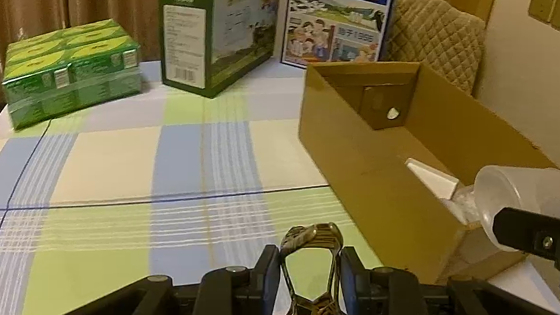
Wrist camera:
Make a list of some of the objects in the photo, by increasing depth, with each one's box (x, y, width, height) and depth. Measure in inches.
1. open cardboard box: [299, 62, 256, 221]; 15.1 in
2. green carton box: [2, 19, 139, 110]; 18.5 in

